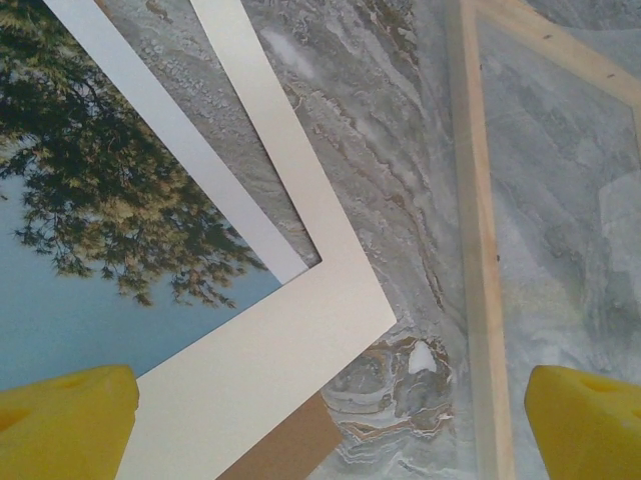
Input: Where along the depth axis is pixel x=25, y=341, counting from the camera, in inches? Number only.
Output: 5.0
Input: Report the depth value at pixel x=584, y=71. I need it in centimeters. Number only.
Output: 39.3
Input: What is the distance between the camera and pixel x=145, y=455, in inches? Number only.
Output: 5.5
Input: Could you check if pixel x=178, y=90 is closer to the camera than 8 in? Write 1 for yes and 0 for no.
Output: 1
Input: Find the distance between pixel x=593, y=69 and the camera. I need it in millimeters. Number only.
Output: 404
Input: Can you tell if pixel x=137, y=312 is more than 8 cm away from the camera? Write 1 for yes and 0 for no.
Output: 1
